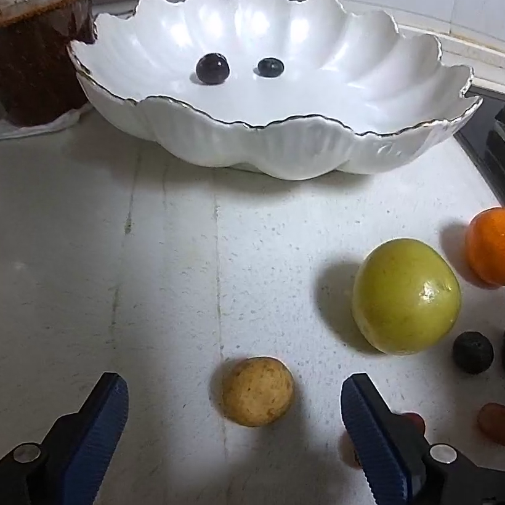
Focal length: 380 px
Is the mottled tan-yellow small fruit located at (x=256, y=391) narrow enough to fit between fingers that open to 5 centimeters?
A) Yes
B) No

A

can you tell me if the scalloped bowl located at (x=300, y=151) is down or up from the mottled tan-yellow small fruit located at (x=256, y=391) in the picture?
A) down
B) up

B

